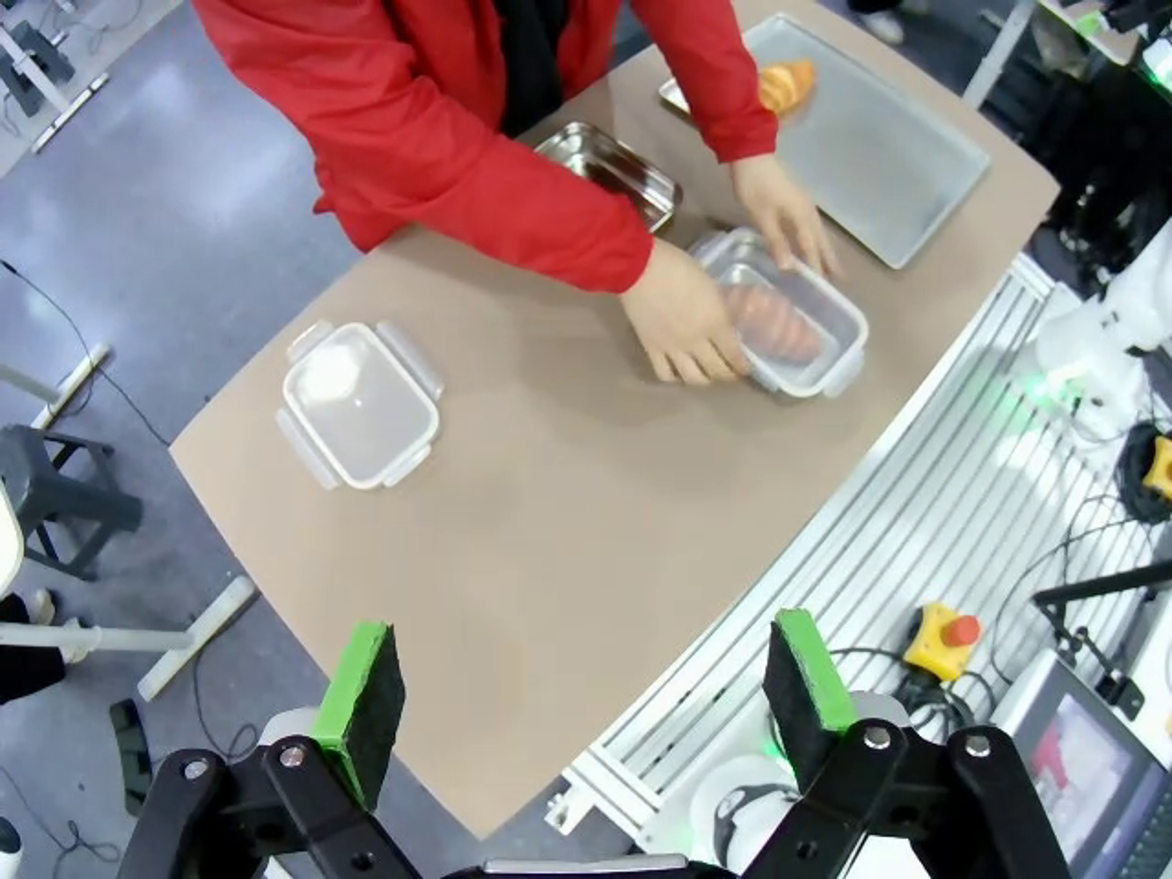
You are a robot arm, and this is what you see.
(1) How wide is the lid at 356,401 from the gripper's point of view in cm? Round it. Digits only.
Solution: 14
